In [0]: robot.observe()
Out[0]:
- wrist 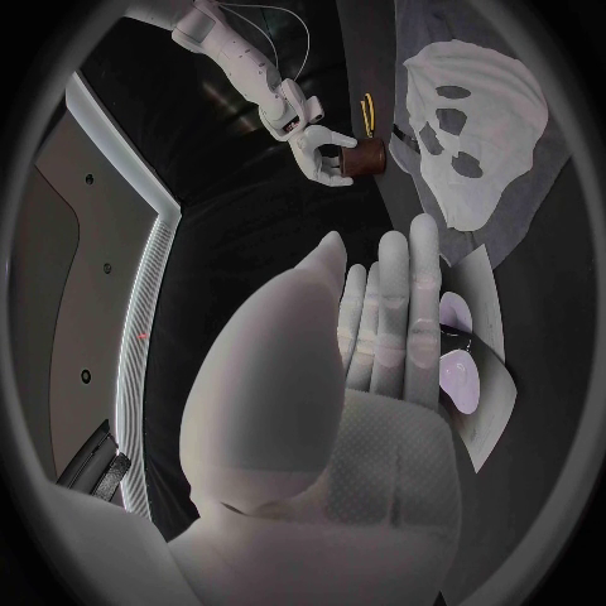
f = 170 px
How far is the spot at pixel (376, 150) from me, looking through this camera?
Along the camera's viewing axis, the spot at pixel (376, 150) is 13.7 inches out.
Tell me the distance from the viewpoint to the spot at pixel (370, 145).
In this image, the depth of the spot at pixel (370, 145) is roughly 13.7 inches.
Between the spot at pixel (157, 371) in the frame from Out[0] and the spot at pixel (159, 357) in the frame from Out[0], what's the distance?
A string stretched from the spot at pixel (157, 371) in the frame from Out[0] to the spot at pixel (159, 357) in the frame from Out[0] would measure 3.6 inches.
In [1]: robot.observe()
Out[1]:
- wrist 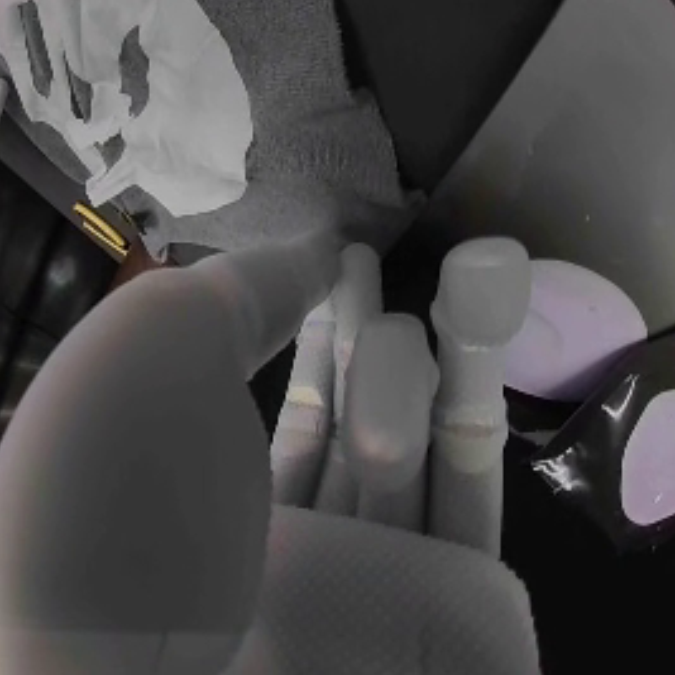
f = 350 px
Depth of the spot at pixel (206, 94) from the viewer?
The range from the camera to the spot at pixel (206, 94) is 4.2 inches.
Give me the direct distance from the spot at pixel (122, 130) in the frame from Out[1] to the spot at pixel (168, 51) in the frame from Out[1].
The spot at pixel (168, 51) in the frame from Out[1] lies at a distance from the spot at pixel (122, 130) in the frame from Out[1] of about 2.7 inches.
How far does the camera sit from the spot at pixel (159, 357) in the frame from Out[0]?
The spot at pixel (159, 357) in the frame from Out[0] has a depth from the camera of 38.0 inches.
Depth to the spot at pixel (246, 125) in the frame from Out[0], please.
From where the picture was taken, the spot at pixel (246, 125) in the frame from Out[0] is about 35.8 inches away.
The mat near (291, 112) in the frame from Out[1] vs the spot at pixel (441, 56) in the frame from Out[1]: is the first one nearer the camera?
no
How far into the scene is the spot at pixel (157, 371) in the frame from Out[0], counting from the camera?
The spot at pixel (157, 371) in the frame from Out[0] has a depth from the camera of 37.3 inches.
